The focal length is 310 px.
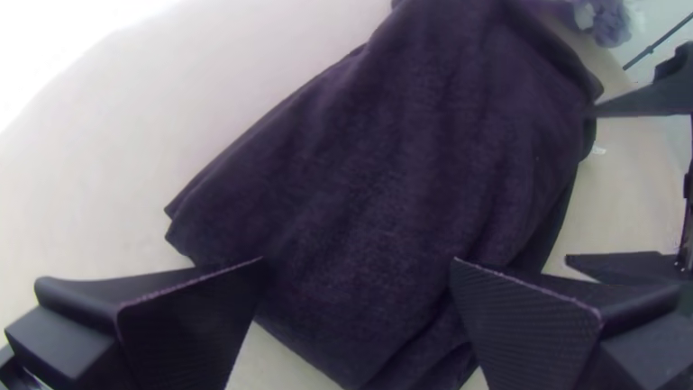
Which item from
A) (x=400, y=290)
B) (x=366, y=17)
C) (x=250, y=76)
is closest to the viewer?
(x=400, y=290)

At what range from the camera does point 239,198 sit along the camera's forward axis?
117 millimetres

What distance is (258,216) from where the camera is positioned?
0.384 feet

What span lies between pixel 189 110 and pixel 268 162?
8.0 cm

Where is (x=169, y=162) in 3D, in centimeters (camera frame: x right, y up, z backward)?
(-9.5, 1.7, -14.8)

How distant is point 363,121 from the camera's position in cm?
12.6

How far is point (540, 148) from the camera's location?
0.143m

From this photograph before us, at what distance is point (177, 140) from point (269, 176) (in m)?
0.075

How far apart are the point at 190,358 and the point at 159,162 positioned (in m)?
0.121

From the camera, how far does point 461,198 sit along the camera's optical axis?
13.1 cm

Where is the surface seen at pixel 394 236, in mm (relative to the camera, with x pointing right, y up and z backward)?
(18, -16, -118)

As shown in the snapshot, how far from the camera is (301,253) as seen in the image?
115 millimetres

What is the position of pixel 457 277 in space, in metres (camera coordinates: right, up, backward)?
(0.039, -0.030, -0.104)

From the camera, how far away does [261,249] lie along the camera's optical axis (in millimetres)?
116

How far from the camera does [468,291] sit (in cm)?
9.5

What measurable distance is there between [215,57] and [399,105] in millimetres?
125

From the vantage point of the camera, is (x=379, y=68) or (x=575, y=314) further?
(x=379, y=68)

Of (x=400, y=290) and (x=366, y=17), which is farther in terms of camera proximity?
(x=366, y=17)

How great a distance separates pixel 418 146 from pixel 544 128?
0.083 metres

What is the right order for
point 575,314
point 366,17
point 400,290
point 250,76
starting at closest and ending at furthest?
point 575,314 → point 400,290 → point 250,76 → point 366,17

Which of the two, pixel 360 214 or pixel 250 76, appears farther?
pixel 250 76

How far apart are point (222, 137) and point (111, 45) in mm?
126

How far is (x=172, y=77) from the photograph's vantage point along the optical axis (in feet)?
0.530
